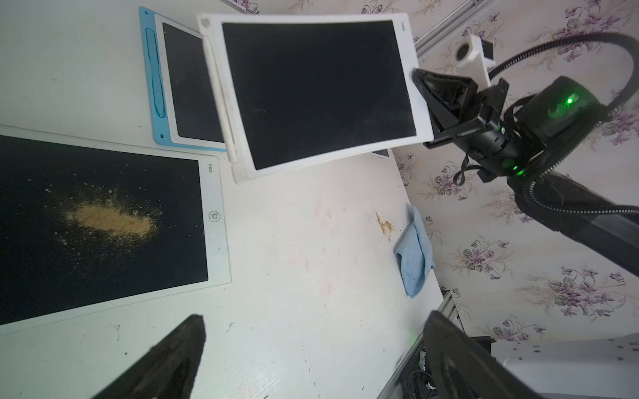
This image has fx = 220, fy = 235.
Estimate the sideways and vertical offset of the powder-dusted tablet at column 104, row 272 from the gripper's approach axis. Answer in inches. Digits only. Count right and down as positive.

-7.3, 2.3

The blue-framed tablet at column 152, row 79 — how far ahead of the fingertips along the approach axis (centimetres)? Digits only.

24.6

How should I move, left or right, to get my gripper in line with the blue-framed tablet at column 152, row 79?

left

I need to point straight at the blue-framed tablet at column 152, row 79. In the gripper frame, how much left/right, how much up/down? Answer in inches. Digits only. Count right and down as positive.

-8.0, -3.3

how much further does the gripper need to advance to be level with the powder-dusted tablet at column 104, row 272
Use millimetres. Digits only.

85

